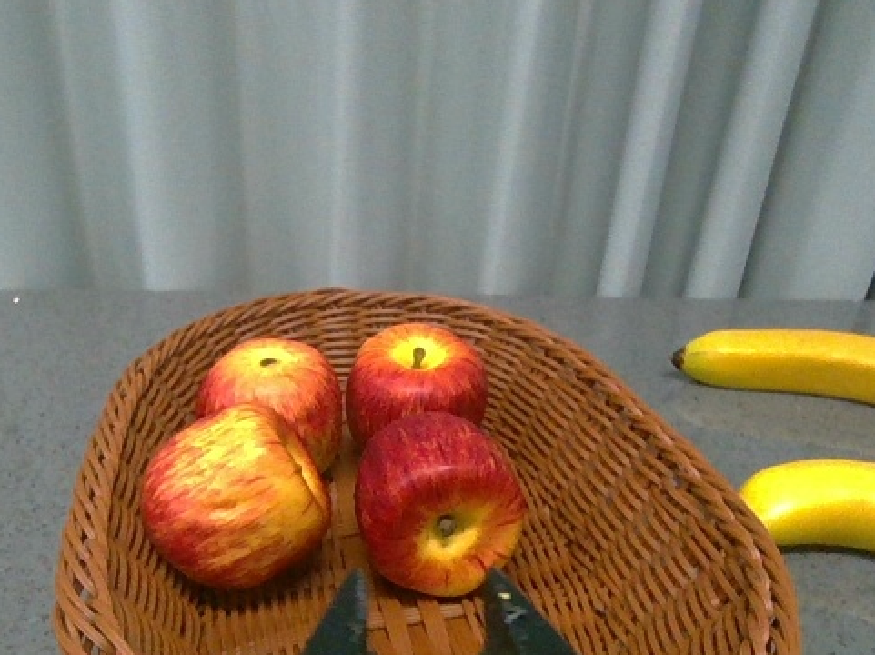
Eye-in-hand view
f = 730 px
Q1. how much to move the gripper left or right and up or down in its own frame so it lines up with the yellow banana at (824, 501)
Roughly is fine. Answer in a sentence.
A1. Move the gripper 209 millimeters to the right and 123 millimeters down.

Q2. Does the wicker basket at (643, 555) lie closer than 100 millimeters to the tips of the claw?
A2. no

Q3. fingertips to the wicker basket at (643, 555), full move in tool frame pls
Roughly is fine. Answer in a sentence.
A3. The gripper should go 107 millimeters to the right, 115 millimeters down and 141 millimeters forward.

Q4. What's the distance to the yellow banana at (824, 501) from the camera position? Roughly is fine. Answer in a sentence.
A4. By my estimate, the yellow banana at (824, 501) is 327 millimeters from the camera.

